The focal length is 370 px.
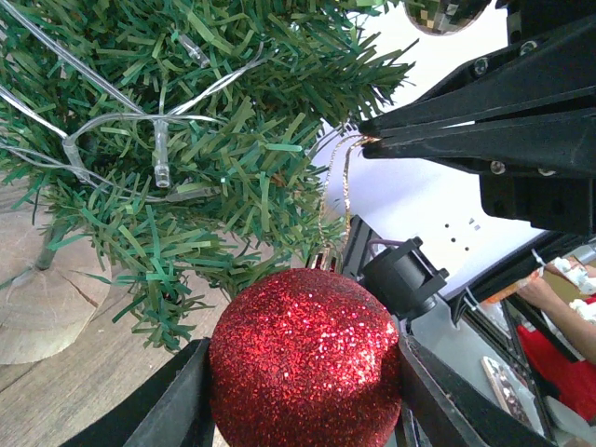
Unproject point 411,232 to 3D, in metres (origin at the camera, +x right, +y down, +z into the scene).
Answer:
(0.238, 0.012, 0.795)

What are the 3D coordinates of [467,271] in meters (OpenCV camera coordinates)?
(0.353, 0.095, 0.772)

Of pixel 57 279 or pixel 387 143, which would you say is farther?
pixel 57 279

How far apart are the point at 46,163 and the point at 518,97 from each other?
18.1 cm

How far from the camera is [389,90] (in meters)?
0.161

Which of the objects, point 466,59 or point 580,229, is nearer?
point 580,229

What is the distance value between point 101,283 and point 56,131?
6.41 inches

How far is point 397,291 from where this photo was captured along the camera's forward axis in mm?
430

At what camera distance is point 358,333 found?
77 mm

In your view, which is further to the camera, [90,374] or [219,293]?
[219,293]

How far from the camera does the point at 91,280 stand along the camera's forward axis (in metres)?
0.266

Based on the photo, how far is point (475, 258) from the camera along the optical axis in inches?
29.74

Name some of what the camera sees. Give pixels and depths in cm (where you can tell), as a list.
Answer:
- clear light string [160, 154]
- red glitter ball [305, 363]: 7.1 cm

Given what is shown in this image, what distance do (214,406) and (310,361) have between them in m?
0.019

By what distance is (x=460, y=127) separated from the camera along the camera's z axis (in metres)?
0.110

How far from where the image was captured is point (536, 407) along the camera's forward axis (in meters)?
0.756

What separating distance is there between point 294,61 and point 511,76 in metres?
0.084

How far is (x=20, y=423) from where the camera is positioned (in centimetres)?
22.6
